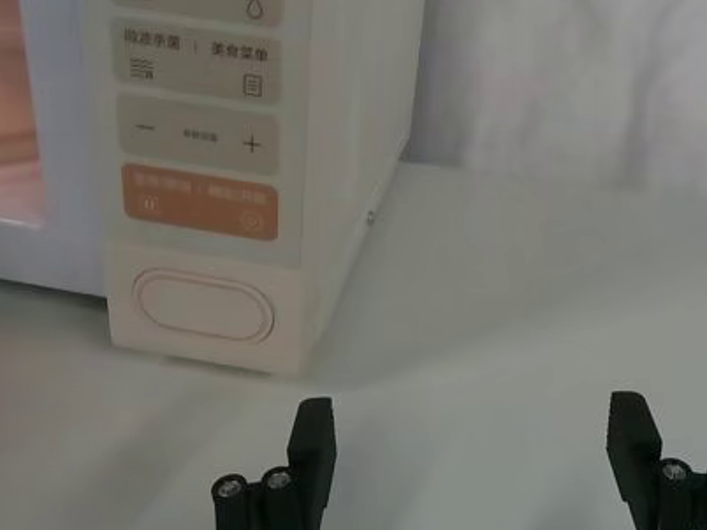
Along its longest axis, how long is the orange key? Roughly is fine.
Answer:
About 6 centimeters, I think.
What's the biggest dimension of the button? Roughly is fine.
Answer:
6 centimeters end to end.
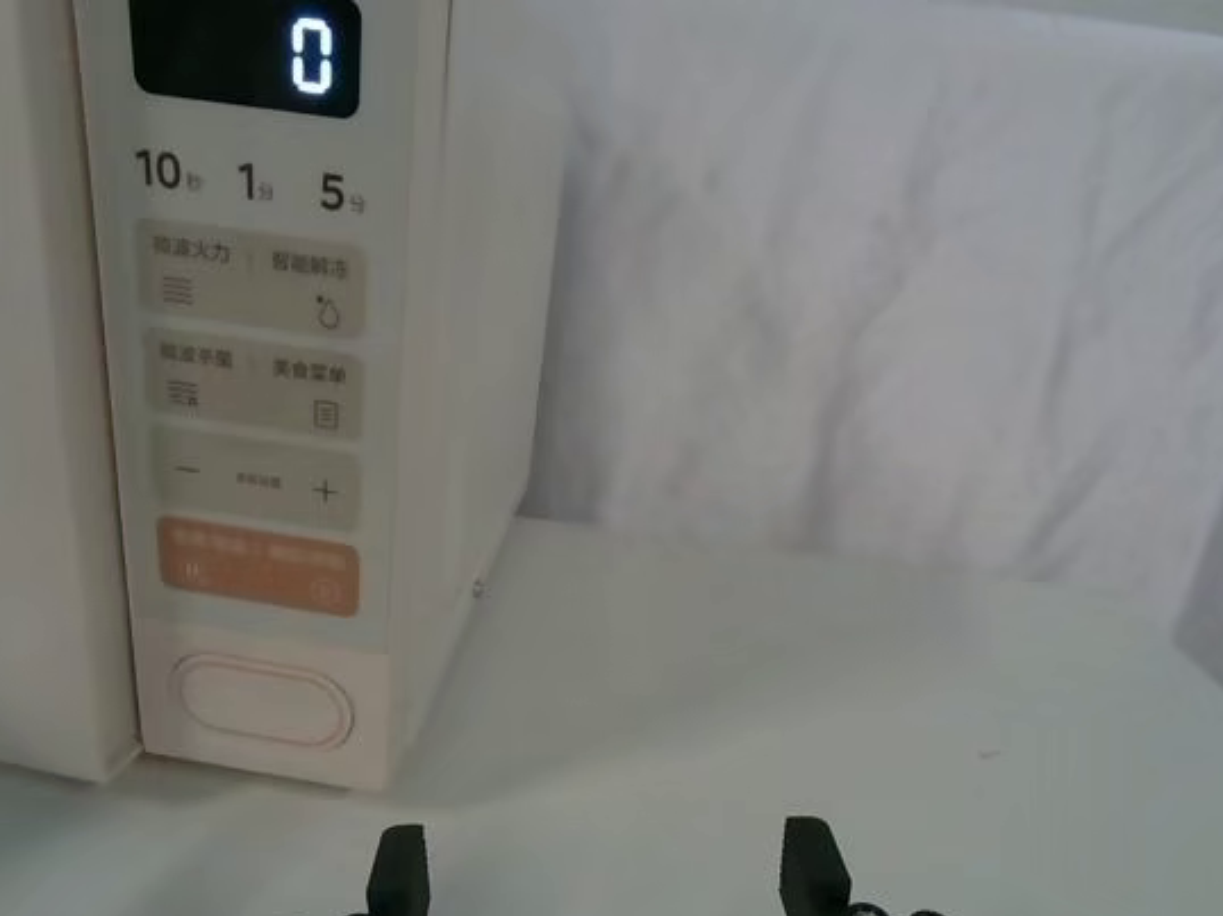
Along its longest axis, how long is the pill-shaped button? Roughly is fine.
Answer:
About 5 centimeters, I think.
